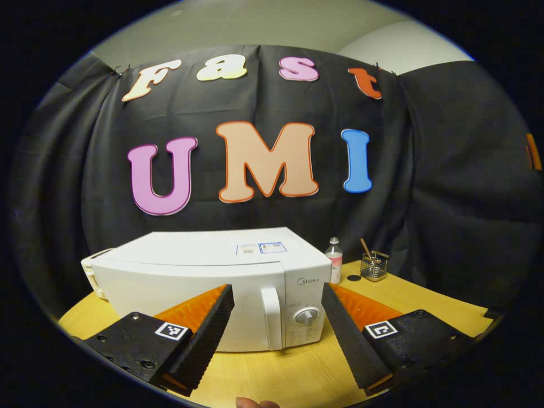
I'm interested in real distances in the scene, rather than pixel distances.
The direct distance between the spot at pixel (152, 94) and the spot at pixel (281, 197) works out to 0.778 meters.
The spot at pixel (411, 113) lies at a distance from the spot at pixel (161, 226) of about 1.459 meters.
Taking the spot at pixel (232, 190) as the reference, the spot at pixel (411, 113) is farther away by 0.120 meters.
The camera sees the spot at pixel (152, 94) at a depth of 0.521 meters.
The range from the camera to the spot at pixel (368, 259) is 0.529 meters.
The spot at pixel (281, 197) lies at roughly 0.636 meters from the camera.
Looking through the camera, the spot at pixel (161, 226) is about 0.567 meters away.
From the look of it, the spot at pixel (163, 109) is 0.538 meters from the camera.
